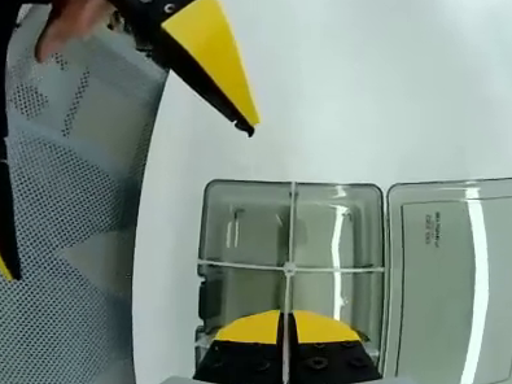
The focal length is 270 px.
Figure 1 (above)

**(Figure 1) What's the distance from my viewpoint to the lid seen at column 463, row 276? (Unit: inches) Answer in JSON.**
{"answer_in": 5.4}

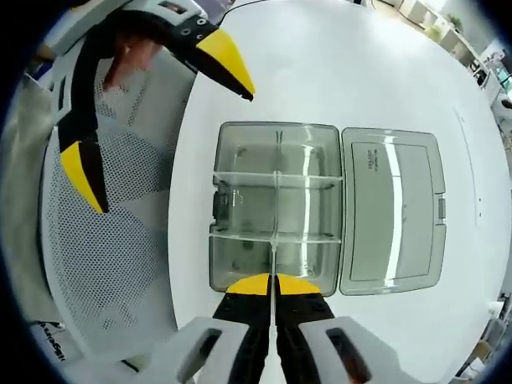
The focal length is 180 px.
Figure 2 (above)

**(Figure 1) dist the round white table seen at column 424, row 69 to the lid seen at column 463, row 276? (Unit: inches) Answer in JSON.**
{"answer_in": 8.7}

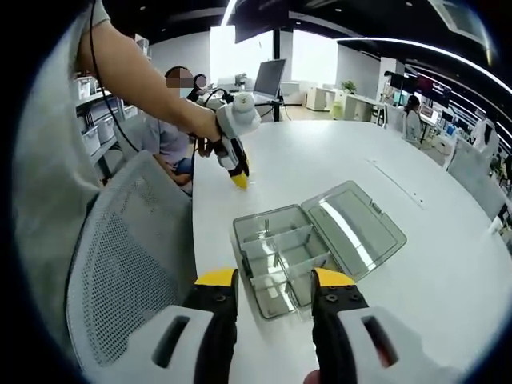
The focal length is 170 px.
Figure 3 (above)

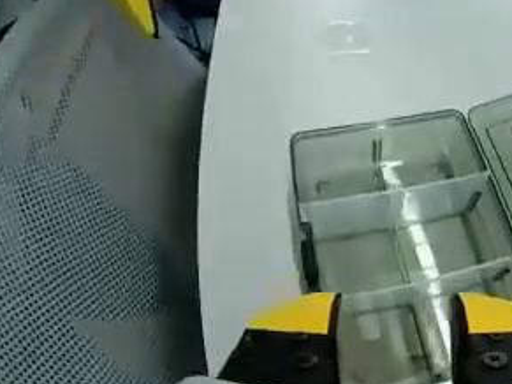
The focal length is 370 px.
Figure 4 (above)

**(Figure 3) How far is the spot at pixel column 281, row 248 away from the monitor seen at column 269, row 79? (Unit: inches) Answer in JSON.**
{"answer_in": 36.2}

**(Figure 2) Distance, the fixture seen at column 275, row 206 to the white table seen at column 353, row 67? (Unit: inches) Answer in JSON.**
{"answer_in": 10.7}

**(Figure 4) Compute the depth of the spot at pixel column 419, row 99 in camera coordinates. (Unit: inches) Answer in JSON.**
{"answer_in": 11.0}

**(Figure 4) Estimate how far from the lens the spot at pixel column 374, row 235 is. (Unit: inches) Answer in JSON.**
{"answer_in": 9.2}

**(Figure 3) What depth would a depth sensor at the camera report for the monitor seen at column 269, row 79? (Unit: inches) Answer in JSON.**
{"answer_in": 31.6}

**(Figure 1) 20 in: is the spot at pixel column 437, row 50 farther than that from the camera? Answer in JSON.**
{"answer": false}

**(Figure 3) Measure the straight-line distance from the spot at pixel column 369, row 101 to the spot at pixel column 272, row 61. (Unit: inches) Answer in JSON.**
{"answer_in": 120.6}

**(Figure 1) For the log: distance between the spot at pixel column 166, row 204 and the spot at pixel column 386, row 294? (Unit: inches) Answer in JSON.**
{"answer_in": 7.3}

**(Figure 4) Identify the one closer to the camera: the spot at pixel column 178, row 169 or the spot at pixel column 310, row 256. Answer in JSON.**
{"answer": "spot at pixel column 310, row 256"}

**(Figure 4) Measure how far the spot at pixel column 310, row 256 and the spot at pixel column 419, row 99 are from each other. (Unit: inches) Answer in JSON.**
{"answer_in": 6.9}

